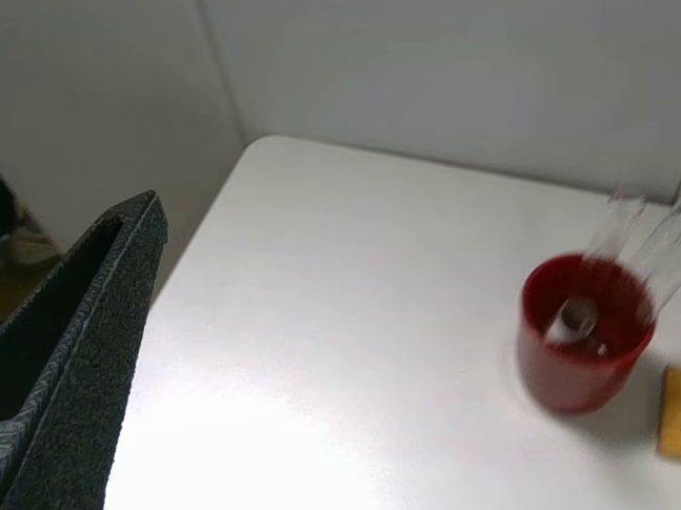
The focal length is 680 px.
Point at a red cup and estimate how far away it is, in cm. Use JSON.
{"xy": [576, 375], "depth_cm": 41.6}
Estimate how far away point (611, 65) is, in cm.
49.2
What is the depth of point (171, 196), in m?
0.837
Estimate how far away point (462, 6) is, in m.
0.490
